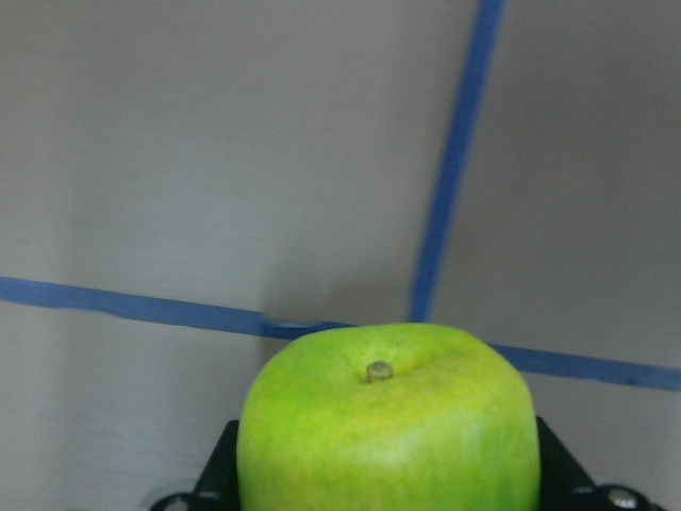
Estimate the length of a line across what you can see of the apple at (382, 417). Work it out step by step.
Physical size ≈ 8.6 cm
Endpoints: (242, 417), (534, 417)
Size in pixels = 534 − 242 = 292 px
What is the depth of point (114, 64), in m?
0.18
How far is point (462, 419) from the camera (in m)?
0.13
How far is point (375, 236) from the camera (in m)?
0.19
